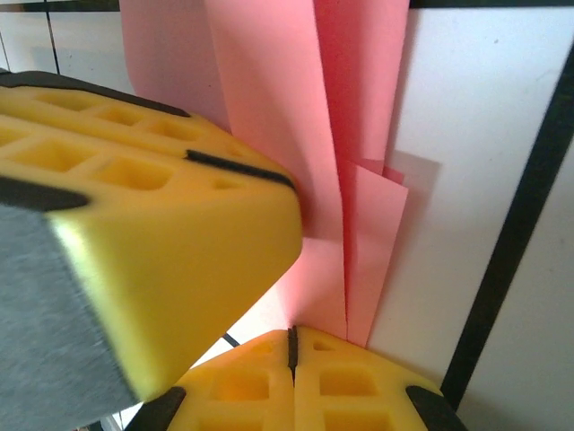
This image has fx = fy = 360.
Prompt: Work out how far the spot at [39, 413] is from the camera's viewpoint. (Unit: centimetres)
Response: About 5.6 centimetres from the camera.

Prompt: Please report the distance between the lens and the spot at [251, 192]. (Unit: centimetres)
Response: Roughly 6.0 centimetres from the viewpoint.

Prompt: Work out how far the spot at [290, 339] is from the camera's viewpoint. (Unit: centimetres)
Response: Its depth is about 8.2 centimetres.

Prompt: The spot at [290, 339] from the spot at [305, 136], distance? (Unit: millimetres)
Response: Looks like 46 millimetres.

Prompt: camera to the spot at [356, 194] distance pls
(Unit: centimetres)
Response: Roughly 6.8 centimetres from the viewpoint.

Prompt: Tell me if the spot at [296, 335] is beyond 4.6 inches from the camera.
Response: No

